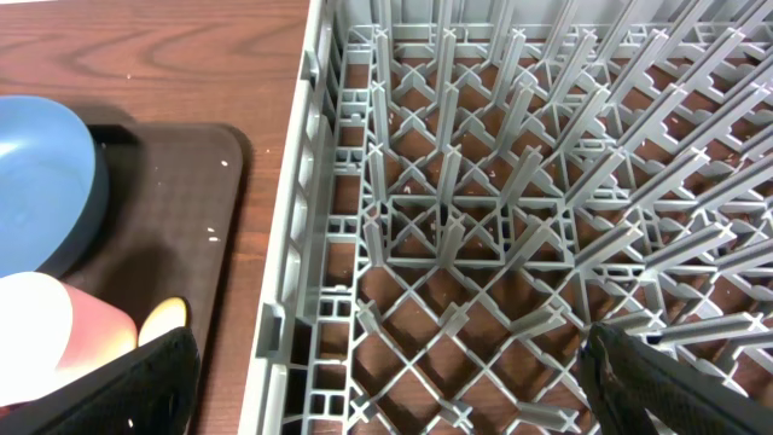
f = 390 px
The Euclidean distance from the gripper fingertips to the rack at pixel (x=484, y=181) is 25.6 centimeters.
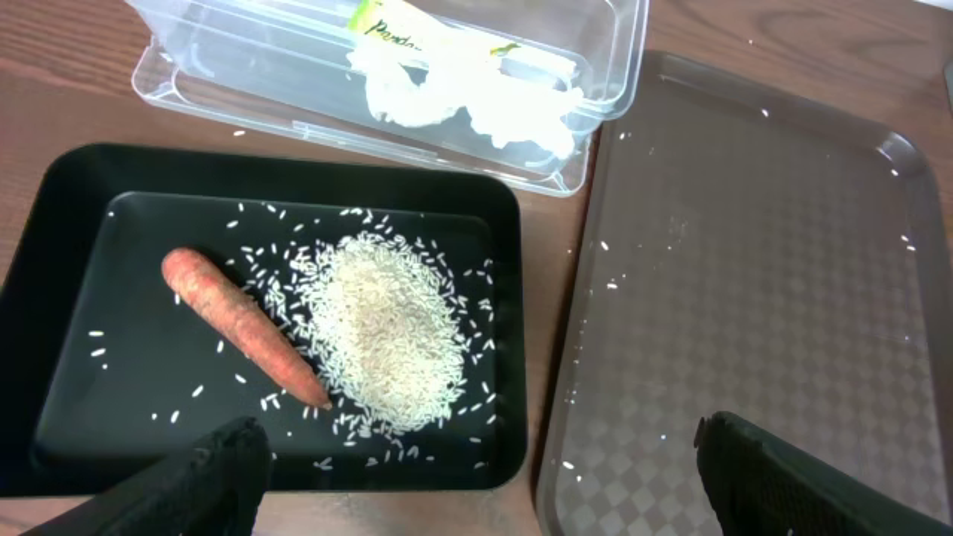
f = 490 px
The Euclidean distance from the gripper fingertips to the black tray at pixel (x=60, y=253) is 29.9 centimeters.
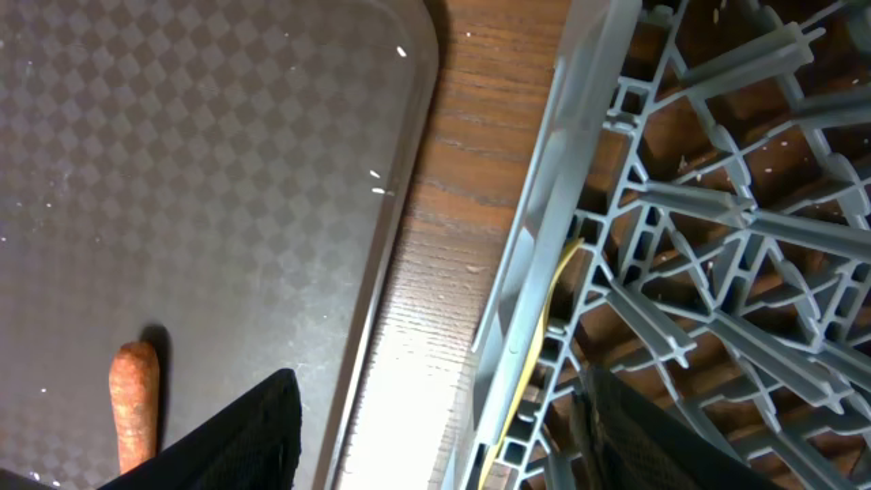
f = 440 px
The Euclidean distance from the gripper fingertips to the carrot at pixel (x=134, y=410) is 27.2 centimeters.
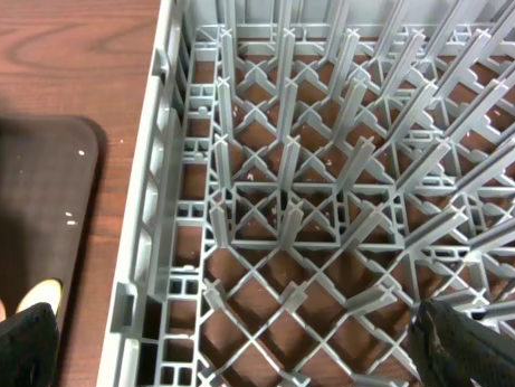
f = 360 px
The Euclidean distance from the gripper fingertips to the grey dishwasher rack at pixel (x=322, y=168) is 25.8 centimeters.
